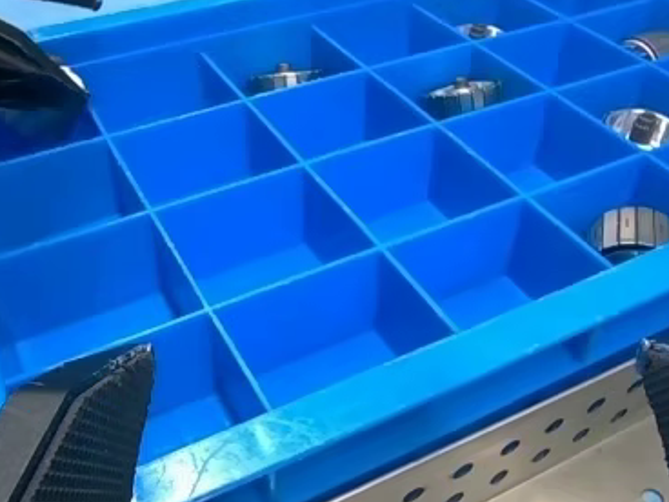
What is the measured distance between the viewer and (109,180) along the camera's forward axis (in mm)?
270

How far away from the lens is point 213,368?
21.4 cm

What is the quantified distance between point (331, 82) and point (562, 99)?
95mm

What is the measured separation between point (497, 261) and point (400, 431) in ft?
0.344

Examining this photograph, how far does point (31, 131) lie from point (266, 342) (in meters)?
0.137

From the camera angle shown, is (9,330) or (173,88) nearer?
(9,330)

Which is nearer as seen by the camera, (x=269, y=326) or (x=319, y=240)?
(x=269, y=326)

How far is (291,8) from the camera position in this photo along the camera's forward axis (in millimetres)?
335

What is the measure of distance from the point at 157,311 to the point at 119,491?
0.167 meters

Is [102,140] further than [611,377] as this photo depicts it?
Yes

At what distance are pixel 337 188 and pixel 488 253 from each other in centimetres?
6.1

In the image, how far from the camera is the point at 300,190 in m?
0.264

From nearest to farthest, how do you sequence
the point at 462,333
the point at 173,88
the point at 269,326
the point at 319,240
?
the point at 462,333
the point at 269,326
the point at 319,240
the point at 173,88

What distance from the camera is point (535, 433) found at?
19.7cm

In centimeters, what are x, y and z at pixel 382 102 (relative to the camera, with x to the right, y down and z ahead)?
(2.0, -6.2, 30.5)

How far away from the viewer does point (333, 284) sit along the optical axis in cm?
22.6

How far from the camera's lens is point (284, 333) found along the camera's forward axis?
22.7 centimetres

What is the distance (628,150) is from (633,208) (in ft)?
0.081

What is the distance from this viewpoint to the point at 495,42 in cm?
33.7

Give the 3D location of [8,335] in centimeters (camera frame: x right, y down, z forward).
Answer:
(-10.9, 2.8, 23.4)

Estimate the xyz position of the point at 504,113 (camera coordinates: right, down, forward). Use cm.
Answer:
(6.9, -5.5, 29.4)

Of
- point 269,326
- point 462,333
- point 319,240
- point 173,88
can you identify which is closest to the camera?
point 462,333

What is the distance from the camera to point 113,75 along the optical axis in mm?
306
